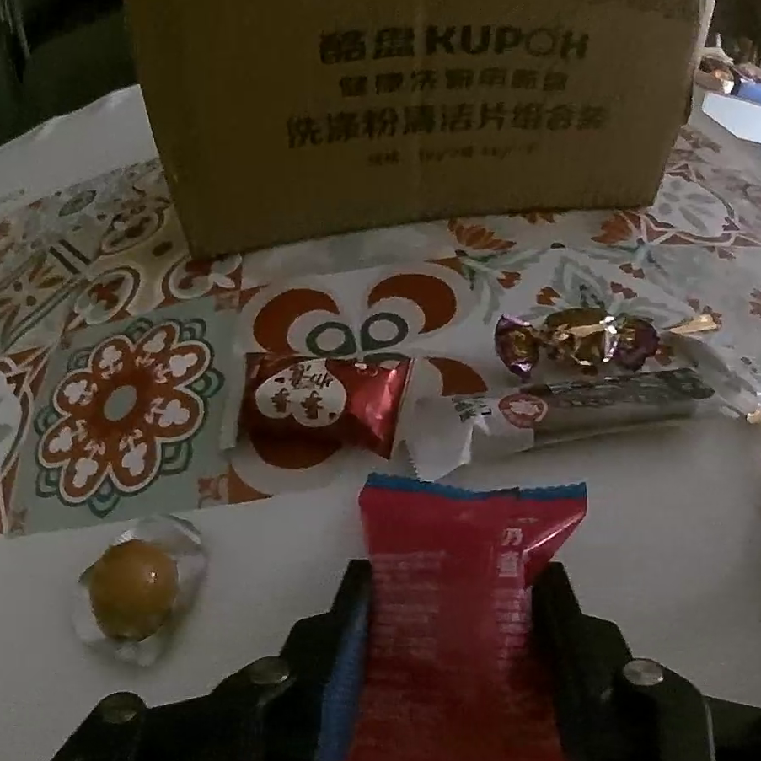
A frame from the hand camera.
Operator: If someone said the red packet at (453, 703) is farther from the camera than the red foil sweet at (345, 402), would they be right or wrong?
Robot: wrong
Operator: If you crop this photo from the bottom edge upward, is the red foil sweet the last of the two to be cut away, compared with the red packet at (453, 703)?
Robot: yes
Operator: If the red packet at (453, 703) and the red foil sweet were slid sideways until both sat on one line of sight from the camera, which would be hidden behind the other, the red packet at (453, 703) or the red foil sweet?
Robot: the red foil sweet
